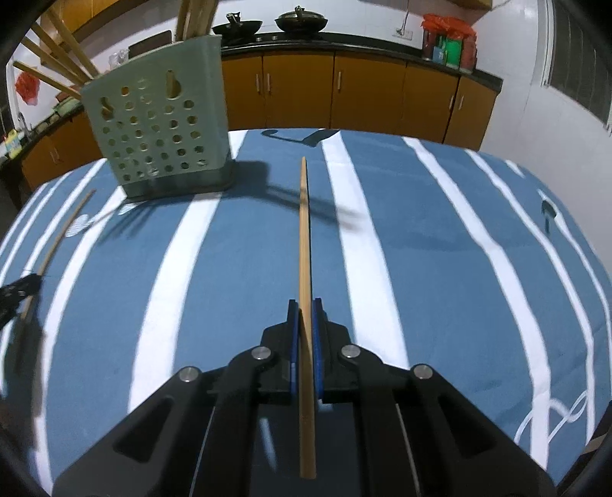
**Question:** If I'm looking through this camera, how far away is the point at (x=308, y=102)?
a. 64 cm
b. 112 cm
c. 36 cm
**Answer:** b. 112 cm

**Question:** How far away does the point at (x=178, y=187) sit from the point where this was shot?
a. 10 cm
b. 20 cm
**Answer:** b. 20 cm

**Question:** How far away from the viewer does the point at (x=375, y=101) sit?
a. 111 cm
b. 210 cm
**Answer:** a. 111 cm

**Question:** What's the distance between the point at (x=375, y=101) and the point at (x=475, y=240)?
a. 709 cm
b. 227 cm
c. 128 cm
d. 401 cm
**Answer:** c. 128 cm

**Question:** What's the front-to-back distance from the point at (x=144, y=160) to the point at (x=343, y=119), relative to the camera?
a. 13 cm
b. 52 cm
c. 104 cm
d. 26 cm
**Answer:** c. 104 cm

**Question:** What distance is the point at (x=475, y=240) from the camera at?
a. 32 cm
b. 57 cm
c. 10 cm
d. 17 cm
**Answer:** d. 17 cm

